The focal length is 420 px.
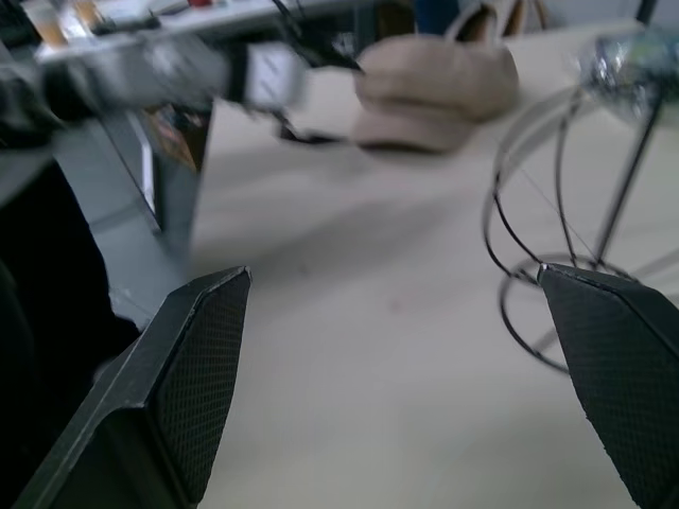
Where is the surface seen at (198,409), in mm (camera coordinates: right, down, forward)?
(-22, 26, 69)

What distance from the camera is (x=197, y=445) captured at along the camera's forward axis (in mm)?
68

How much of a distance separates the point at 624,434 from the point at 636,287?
26mm

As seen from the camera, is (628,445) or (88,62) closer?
(628,445)

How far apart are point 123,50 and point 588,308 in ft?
1.419

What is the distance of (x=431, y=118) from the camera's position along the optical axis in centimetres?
53.2

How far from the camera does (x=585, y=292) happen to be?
8.4cm

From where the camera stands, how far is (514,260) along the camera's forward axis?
0.374m

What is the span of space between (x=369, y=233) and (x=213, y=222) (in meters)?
0.180

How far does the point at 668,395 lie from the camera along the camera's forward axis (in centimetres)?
6.2

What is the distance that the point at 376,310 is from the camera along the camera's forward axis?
0.358m

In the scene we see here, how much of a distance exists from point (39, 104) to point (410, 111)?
1.308 feet

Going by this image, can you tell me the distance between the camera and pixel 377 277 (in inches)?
15.10

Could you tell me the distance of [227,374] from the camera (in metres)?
0.083

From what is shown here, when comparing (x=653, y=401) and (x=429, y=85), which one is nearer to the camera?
(x=653, y=401)

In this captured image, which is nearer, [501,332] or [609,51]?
[501,332]

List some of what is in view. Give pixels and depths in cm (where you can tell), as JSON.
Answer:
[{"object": "cap", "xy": [435, 89], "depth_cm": 50.9}, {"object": "stand", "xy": [594, 212]}]

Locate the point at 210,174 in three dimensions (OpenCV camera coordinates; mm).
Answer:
(-163, -104, 552)
